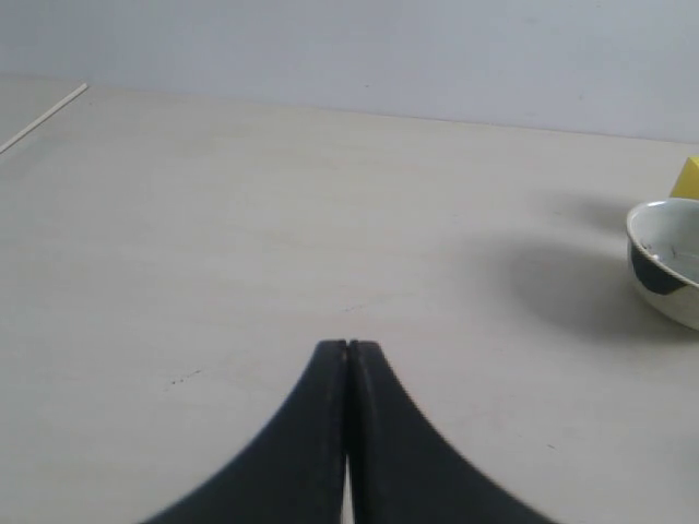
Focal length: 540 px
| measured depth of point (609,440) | 0.300 m |
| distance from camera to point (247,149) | 0.577 m |
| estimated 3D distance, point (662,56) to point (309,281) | 0.486 m |
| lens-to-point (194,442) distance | 0.290 m |
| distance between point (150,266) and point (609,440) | 0.327 m |
